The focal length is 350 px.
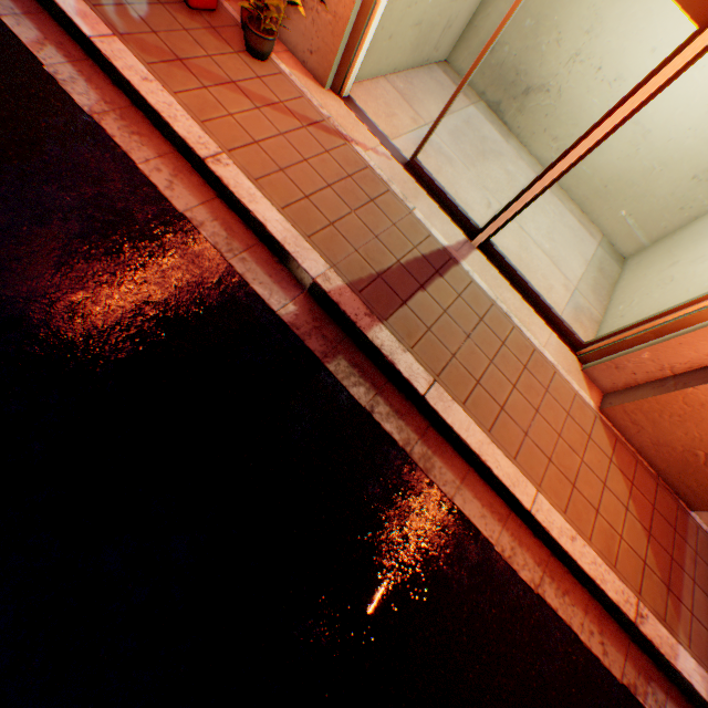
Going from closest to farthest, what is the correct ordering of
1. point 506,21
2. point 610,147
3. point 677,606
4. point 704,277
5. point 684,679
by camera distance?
point 506,21 → point 684,679 → point 677,606 → point 704,277 → point 610,147

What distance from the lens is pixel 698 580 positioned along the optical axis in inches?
146

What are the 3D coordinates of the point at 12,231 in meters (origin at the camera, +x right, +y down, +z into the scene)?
(-2.30, -0.82, 2.38)

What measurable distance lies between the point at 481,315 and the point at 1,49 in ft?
15.6

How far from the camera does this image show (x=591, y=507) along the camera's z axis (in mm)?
3436

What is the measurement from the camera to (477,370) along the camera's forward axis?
3.47m

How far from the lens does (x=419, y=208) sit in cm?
405

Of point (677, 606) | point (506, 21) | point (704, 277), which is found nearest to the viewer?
point (506, 21)

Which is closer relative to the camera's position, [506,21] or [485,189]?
[506,21]

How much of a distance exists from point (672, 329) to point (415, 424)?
2.73m

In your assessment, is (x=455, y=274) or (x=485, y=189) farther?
(x=485, y=189)

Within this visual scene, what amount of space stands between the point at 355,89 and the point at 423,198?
169 cm

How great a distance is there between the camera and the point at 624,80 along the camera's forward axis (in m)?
4.74

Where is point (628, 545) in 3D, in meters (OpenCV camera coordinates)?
(2.68, 1.87, 3.46)

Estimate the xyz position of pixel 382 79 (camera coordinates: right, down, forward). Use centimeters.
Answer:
(38, -369, 476)

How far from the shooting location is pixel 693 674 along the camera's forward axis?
126 inches

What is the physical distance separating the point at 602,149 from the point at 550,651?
634 centimetres

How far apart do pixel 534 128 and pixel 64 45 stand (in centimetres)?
603

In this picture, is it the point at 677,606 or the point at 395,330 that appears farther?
the point at 677,606

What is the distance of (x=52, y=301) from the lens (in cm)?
233

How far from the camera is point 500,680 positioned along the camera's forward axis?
8.70ft

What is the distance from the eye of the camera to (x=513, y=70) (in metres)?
5.37

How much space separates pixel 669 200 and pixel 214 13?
21.0ft
